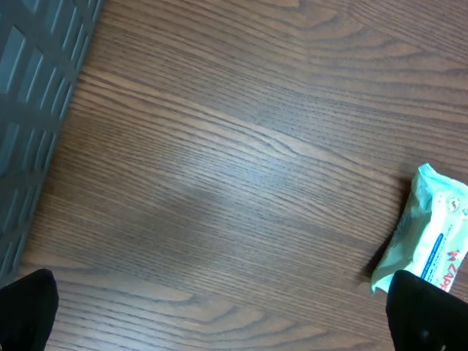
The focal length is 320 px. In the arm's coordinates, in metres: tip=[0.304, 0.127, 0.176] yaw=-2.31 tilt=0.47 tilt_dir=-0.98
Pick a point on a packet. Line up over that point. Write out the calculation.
Packet: at (444, 214)
Going straight down, the gripper lands at: (190, 213)
Offset right in the image ~ 0.219 m
Offset up in the image ~ 0.003 m
Image right, in the arm's axes = (cos(yaw), sin(yaw)) = (cos(-2.31), sin(-2.31)) = (-0.674, -0.739)
Image up, in the arm's axes = (-sin(yaw), cos(yaw)) = (0.739, -0.674)
Move = offset right * image right + offset up * image up = 0.219 * (-0.674, -0.739) + 0.003 * (0.739, -0.674) = (-0.145, -0.164) m
New position = tip + move = (0.304, 0.127) + (-0.145, -0.164) = (0.159, -0.037) m
Length of the move = sqrt((-0.145)**2 + (-0.164)**2) = 0.219 m
Lined up already (within 0.02 m)? 0.219 >= 0.02, so no
